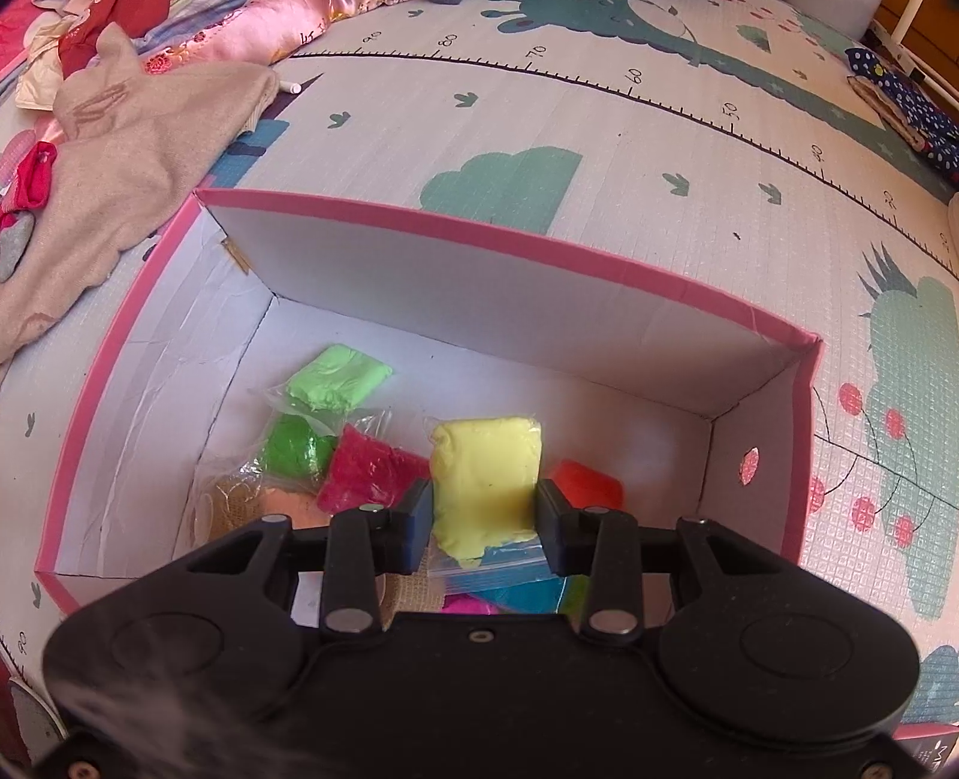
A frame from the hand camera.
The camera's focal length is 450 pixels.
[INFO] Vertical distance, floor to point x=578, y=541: 5.0 inches
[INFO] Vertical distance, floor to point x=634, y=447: 0.0 inches
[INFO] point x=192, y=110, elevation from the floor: 2.0 inches
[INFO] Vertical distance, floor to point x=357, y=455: 1.3 inches
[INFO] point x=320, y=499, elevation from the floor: 1.1 inches
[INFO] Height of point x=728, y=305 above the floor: 4.2 inches
